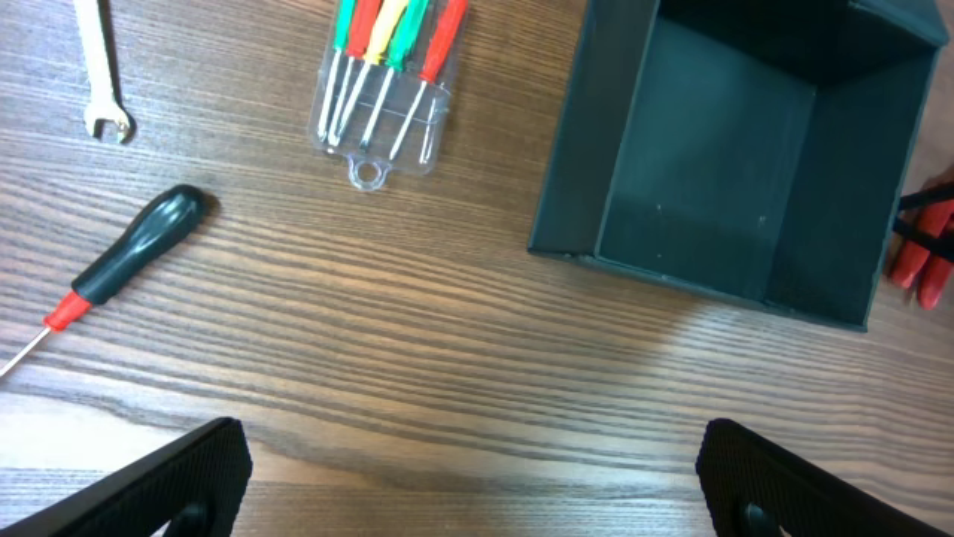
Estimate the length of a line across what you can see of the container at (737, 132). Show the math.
Real size ≈ 21.1 cm
Edge pixels: (568, 86), (905, 169)
Size in pixels = √((905 − 568)² + (169 − 86)²) = 347 px
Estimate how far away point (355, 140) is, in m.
0.274
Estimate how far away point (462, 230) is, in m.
0.302
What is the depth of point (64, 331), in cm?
25.1
